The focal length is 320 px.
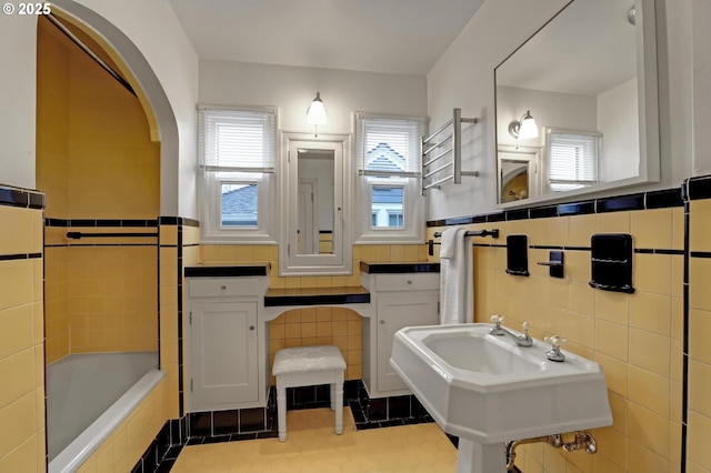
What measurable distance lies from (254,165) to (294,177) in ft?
0.98

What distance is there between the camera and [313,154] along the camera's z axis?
2.43m

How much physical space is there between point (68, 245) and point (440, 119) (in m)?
2.81

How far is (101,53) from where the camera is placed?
82.7 inches

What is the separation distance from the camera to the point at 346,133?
7.96 feet

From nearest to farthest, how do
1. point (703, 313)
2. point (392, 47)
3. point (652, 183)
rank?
point (703, 313), point (652, 183), point (392, 47)

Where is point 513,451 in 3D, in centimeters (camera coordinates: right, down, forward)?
(59, 80, 118)

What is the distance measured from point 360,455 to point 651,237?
175cm

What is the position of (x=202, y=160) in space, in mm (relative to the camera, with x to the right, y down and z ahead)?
(-1098, -547, 2281)

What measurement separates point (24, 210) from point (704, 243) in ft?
5.92

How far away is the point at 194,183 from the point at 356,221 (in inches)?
46.8

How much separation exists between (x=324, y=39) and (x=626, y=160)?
1.85 metres

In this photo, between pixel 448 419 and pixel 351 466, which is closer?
pixel 448 419

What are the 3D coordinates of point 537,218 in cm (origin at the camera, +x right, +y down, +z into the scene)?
(80, -8, 139)

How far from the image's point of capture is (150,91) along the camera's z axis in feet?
5.80

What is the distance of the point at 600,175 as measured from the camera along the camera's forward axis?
1.09 metres

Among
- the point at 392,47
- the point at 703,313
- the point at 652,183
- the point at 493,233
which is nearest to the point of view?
the point at 703,313

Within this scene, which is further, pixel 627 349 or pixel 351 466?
pixel 351 466

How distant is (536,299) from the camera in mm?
1411

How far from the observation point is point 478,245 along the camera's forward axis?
6.02 feet

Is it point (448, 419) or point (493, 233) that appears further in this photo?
point (493, 233)

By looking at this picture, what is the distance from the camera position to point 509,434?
899 millimetres

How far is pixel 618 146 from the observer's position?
1.04m
